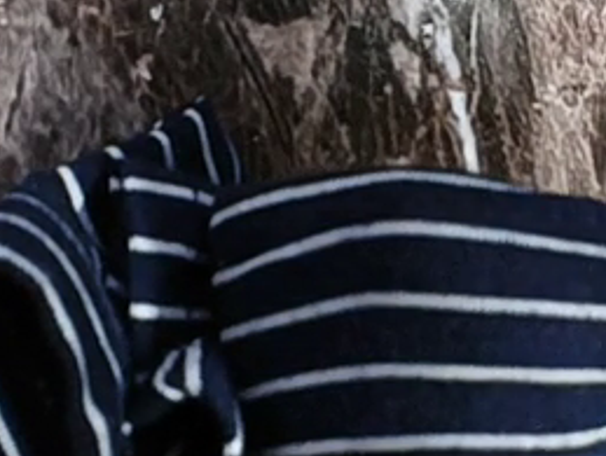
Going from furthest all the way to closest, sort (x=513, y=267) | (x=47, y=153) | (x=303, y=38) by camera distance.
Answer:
(x=303, y=38), (x=47, y=153), (x=513, y=267)

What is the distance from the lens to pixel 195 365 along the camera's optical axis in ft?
0.25

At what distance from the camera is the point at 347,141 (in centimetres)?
12.9

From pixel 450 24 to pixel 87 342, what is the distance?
10.8 centimetres

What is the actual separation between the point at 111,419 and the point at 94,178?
0.084ft

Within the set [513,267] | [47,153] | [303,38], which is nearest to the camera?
[513,267]

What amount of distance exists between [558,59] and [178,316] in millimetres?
136

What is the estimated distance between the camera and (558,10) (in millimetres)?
187

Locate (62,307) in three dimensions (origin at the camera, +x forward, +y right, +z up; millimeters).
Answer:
(70, -22, -7)

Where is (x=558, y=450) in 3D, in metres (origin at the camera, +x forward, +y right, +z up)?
(0.069, 0.023, -0.020)

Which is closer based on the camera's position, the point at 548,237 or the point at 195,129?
the point at 548,237

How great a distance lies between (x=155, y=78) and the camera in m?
0.10

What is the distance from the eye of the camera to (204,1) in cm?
11.3

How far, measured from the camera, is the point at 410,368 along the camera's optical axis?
0.226 feet

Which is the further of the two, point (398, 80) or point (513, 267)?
point (398, 80)

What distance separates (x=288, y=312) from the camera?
7.5 cm

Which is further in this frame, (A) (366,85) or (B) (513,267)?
(A) (366,85)

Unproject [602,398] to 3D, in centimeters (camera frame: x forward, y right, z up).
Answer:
(7.1, 2.8, -1.6)

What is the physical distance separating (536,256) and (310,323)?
0.02m

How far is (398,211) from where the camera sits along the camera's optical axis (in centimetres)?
7.2

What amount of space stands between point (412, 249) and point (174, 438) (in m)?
0.03

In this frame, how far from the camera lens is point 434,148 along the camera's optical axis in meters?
0.14

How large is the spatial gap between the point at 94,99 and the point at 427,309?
0.05 metres
